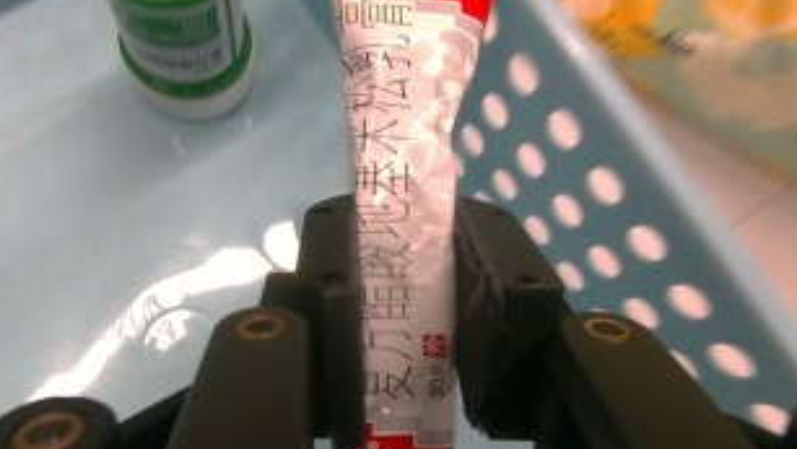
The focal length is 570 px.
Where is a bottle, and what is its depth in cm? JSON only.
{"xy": [185, 32], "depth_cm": 14.2}
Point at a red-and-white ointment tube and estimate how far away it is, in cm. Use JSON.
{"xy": [408, 29], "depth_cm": 8.9}
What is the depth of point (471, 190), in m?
0.166
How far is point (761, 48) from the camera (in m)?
0.162
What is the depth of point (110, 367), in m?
0.166
